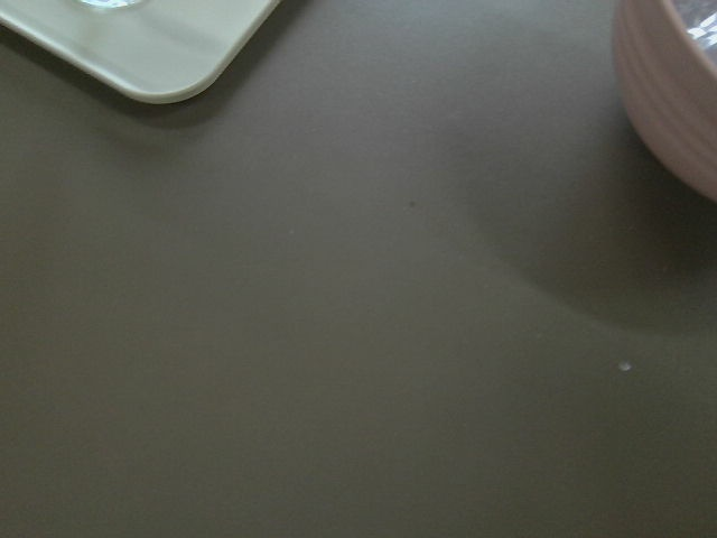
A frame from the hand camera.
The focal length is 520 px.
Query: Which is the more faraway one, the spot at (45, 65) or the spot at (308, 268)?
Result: The spot at (45, 65).
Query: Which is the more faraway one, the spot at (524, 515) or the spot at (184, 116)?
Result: The spot at (184, 116).
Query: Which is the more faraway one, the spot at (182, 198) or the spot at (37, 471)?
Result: The spot at (182, 198).
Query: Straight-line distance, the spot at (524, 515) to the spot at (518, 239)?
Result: ~14.1 cm.
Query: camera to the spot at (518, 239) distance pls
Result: ~29.1 cm.
